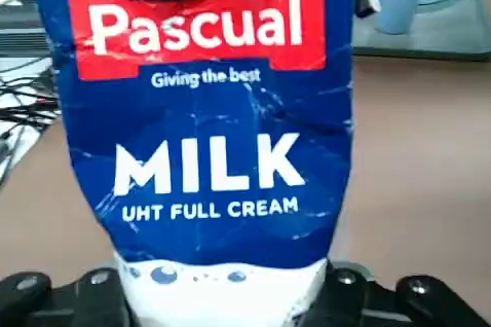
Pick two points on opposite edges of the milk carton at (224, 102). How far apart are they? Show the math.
Real size ≈ 5.9 cm
Opposite edges: (61, 102), (351, 102)
Size in the image = 351 − 61 = 290 px
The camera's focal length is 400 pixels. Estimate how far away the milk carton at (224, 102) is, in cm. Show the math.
Distance from the camera = focal length × real size ÷ size in the image = 400 × 5.9 ÷ 290 = 8.1 cm
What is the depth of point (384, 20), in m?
0.660
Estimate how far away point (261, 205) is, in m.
0.085
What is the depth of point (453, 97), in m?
0.550
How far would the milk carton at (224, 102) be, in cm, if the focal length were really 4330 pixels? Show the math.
Distance from the camera = focal length × real size ÷ size in the image = 4330 × 5.9 ÷ 290 = 88.1 cm
